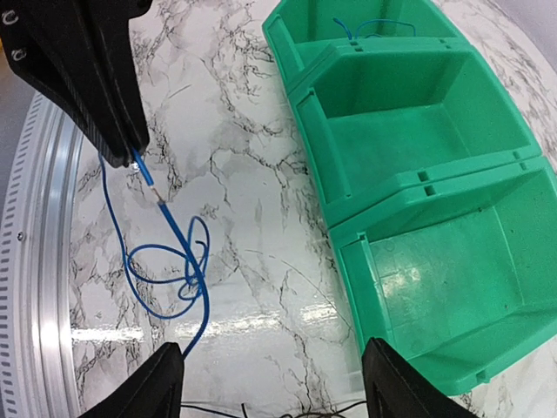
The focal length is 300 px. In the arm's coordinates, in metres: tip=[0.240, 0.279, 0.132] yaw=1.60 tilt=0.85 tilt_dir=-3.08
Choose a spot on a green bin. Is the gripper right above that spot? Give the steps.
Green bin: at (447, 266)
Where the gripper would land: (279, 341)
Error right in the image ≈ 0.139 m
Error up in the image ≈ 0.048 m
Image right, in the arm's axes = (cos(yaw), sin(yaw)) = (cos(1.60), sin(1.60)) = (-0.029, 1.000)
Image up, in the arm's axes = (-sin(yaw), cos(yaw)) = (-1.000, -0.029)
Move = error right * image right + error up * image up = 0.139 * (-0.029, 1.000) + 0.048 * (-1.000, -0.029) = (-0.052, 0.138) m
New position = tip + move = (0.240, 0.279) + (-0.052, 0.138) = (0.188, 0.417) m
Length of the move = sqrt((-0.052)^2 + 0.138^2) = 0.147 m
Lined up (within 0.02 m)? 0.147 >= 0.02, so no
